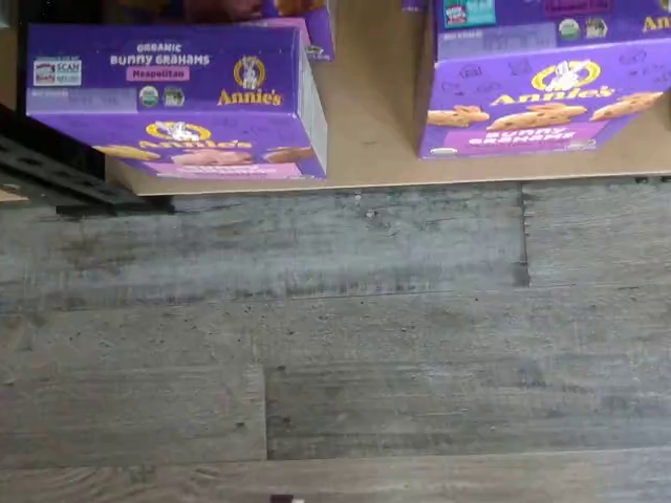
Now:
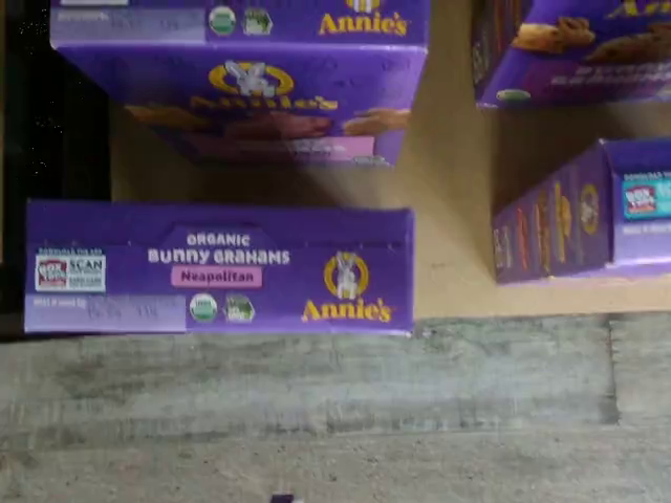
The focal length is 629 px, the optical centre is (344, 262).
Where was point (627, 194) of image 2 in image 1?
[446, 12]
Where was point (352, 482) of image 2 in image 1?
[307, 336]
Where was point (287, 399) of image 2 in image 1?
[253, 269]
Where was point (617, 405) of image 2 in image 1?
[528, 270]
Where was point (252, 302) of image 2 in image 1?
[182, 93]
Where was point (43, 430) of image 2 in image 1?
[51, 295]
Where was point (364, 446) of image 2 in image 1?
[316, 307]
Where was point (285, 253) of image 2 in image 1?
[206, 58]
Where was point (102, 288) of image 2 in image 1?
[78, 84]
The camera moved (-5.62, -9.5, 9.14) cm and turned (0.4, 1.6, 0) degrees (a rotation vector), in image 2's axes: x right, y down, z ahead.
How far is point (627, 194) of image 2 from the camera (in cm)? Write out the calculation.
In image 1: (446, 12)
Lens distortion: small
Corrected for the turn = (446, 12) rotated by (-0.4, -1.6, 0) degrees = (428, 18)
Shift in x = 428 - 627 = -199 px
Pixels from centre = 428 - 344 = 84 px
Depth = (focal length · move right - pixels from centre · move ahead) / shift = (629 · (-5.62) - 84 · 9.14) / (-199) = (-3534.98 - 767.76) / (-199) = -4302.74 / (-199) = 21.6 cm
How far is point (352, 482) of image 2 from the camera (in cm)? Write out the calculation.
In image 1: (307, 336)
Lens distortion: small
Corrected for the turn = (307, 336) rotated by (-0.4, -1.6, 0) degrees = (289, 341)
Shift in y = 341 - 482 = -141 px
Pixels from centre = 341 - 262 = 79 px
Depth = (focal length · move down - pixels from centre · move ahead) / shift = (629 · (-9.5) - 79 · 9.14) / (-141) = (-5975.5 - 722.06) / (-141) = -6697.56 / (-141) = 47.5 cm
